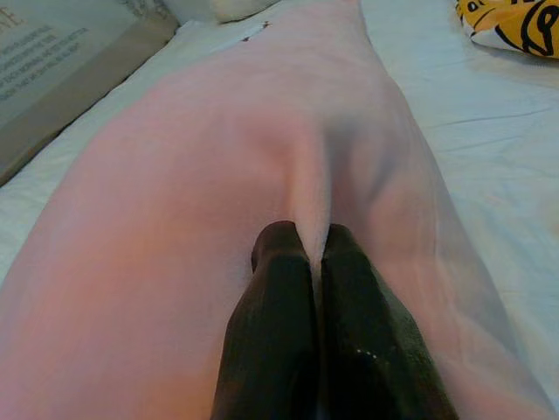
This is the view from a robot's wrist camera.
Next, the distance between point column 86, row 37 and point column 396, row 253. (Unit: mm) 1053
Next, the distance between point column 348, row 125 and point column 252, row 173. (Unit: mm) 41
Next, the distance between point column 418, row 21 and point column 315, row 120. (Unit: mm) 474
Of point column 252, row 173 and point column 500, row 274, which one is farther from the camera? point column 500, row 274
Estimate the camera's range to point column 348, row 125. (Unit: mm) 129
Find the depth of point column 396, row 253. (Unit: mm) 123
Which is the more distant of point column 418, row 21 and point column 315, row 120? point column 418, row 21
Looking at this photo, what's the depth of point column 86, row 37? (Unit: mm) 908
